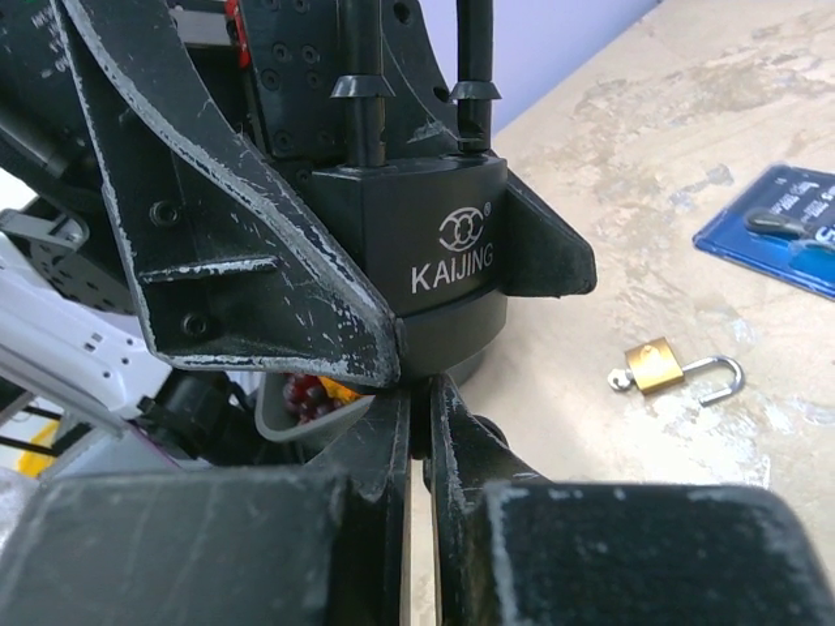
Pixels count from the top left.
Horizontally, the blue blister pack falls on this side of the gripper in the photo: right
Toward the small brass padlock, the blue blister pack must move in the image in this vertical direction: down.
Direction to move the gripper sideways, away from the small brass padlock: left.
